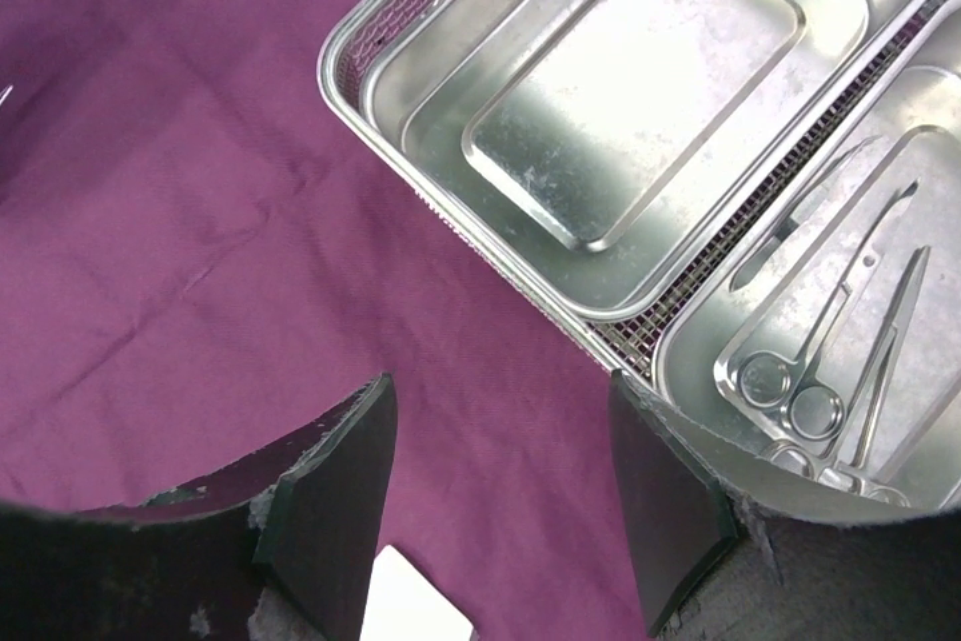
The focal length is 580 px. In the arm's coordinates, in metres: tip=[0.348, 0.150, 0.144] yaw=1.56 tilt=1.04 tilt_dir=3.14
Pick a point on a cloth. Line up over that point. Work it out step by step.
Cloth: pixel (200, 266)
Spot straight below the gripper: (506, 398)
Error right in the image ≈ -0.156 m
Error up in the image ≈ 0.065 m
Image right, in the arm's axes = (cos(yaw), sin(yaw)) = (cos(1.56), sin(1.56)) = (0.011, 1.000)
Image up, in the arm's axes = (-sin(yaw), cos(yaw)) = (-1.000, 0.011)
Move = error right × image right + error up × image up = -0.156 × (0.011, 1.000) + 0.065 × (-1.000, 0.011) = (-0.067, -0.155) m
Goal = tip + move = (0.348, 0.150) + (-0.067, -0.155) = (0.281, -0.005) m
Distance to move = √((-0.067)² + (-0.155)²) = 0.169 m
Lined up before the move (within 0.02 m)? 0.169 ≥ 0.02, so no
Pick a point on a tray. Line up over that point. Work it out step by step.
Tray: pixel (960, 130)
Spot straight below the gripper: (506, 398)
Error right in the image ≈ 0.226 m
Error up in the image ≈ 0.132 m
Image right, in the arm's axes = (cos(yaw), sin(yaw)) = (cos(1.56), sin(1.56)) = (0.011, 1.000)
Image up, in the arm's axes = (-sin(yaw), cos(yaw)) = (-1.000, 0.011)
Move = error right × image right + error up × image up = 0.226 × (0.011, 1.000) + 0.132 × (-1.000, 0.011) = (-0.130, 0.227) m
Goal = tip + move = (0.348, 0.150) + (-0.130, 0.227) = (0.218, 0.377) m
Distance to move = √((-0.130)² + 0.227²) = 0.262 m
Lined up before the move (within 0.02 m)? 0.262 ≥ 0.02, so no
